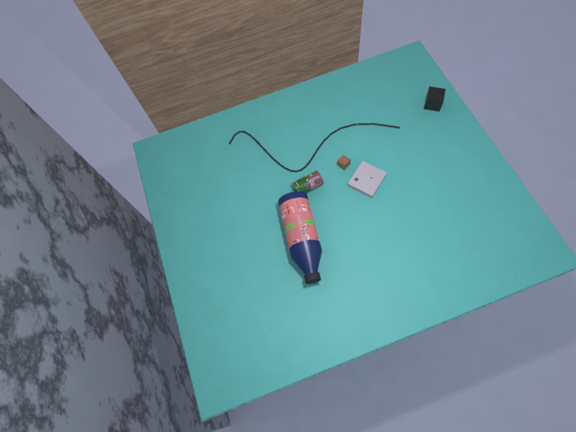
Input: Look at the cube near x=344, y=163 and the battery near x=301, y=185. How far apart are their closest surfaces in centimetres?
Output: 5.0
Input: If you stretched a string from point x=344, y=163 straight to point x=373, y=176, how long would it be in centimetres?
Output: 6.7
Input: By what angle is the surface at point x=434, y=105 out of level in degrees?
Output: 90
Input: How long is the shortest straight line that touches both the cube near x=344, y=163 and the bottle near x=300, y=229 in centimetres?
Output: 10.8
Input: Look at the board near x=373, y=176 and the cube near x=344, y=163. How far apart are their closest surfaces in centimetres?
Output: 2.1
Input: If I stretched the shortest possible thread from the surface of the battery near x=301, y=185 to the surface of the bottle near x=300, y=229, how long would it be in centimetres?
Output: 1.1
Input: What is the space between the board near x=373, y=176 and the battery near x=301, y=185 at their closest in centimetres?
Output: 5.0
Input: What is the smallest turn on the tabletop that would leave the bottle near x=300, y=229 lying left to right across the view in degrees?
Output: 78
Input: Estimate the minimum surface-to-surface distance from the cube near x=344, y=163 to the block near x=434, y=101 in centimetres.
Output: 22.2
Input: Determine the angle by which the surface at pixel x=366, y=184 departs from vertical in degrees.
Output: 90
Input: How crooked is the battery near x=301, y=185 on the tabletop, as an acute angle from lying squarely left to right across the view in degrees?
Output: 28
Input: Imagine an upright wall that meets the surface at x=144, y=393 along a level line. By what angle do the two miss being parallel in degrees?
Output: 0
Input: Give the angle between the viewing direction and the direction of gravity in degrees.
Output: 24
